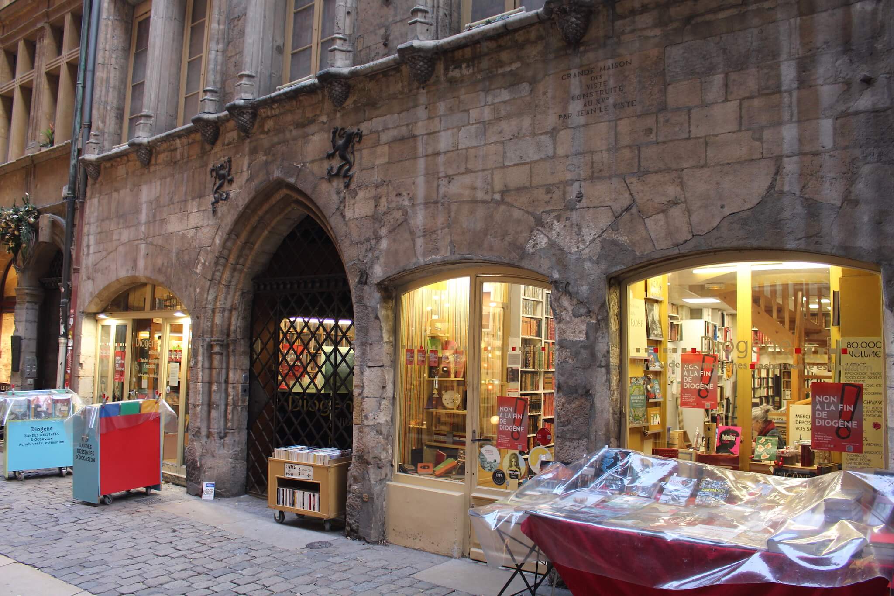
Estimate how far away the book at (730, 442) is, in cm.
496.5
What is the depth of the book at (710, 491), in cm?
379.1
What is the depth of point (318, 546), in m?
6.074
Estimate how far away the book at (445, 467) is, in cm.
614.1
